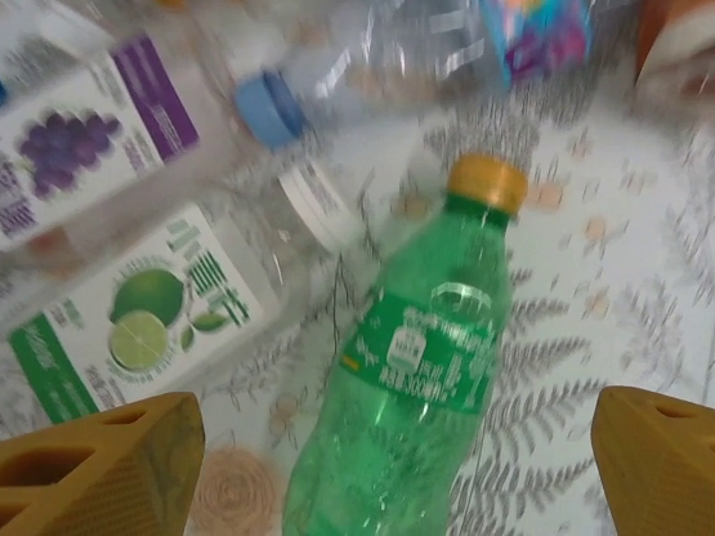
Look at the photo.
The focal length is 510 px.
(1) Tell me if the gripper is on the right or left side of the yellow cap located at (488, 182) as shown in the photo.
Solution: left
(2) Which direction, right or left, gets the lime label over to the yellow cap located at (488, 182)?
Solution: right
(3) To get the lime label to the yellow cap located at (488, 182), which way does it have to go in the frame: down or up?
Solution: up
